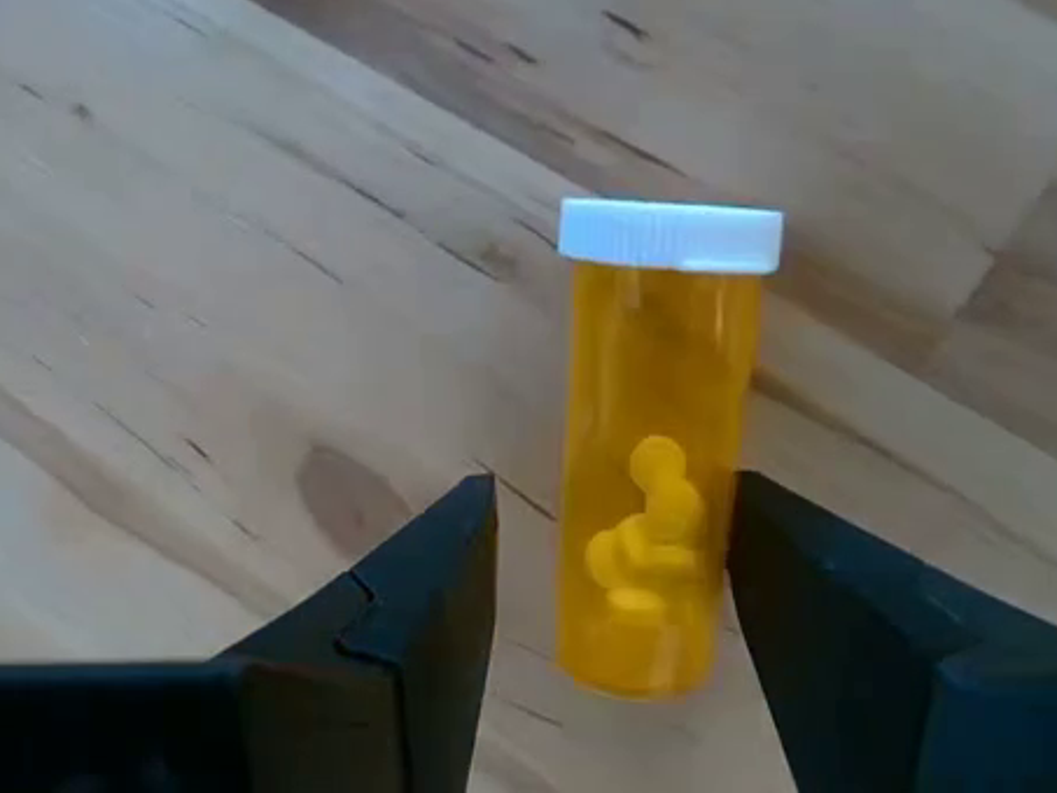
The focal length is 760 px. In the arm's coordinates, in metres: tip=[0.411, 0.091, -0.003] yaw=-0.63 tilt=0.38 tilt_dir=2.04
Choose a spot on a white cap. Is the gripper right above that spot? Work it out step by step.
White cap: pixel (670, 239)
Spot straight below the gripper: (626, 501)
Error right in the picture ≈ 0.007 m
Error up in the picture ≈ 0.038 m
Picture right, in the arm's axes = (cos(yaw), sin(yaw)) = (cos(-0.63), sin(-0.63)) = (0.808, -0.589)
Picture up, in the arm's axes = (-sin(yaw), cos(yaw)) = (0.589, 0.808)
Move = error right * picture right + error up * picture up = 0.007 * (0.808, -0.589) + 0.038 * (0.589, 0.808) = (0.028, 0.027) m
Target = tip + move = (0.411, 0.091) + (0.028, 0.027) = (0.439, 0.118) m
Length of the move = sqrt(0.028^2 + 0.027^2) = 0.039 m
Lined up (within 0.02 m)? 0.039 >= 0.02, so no
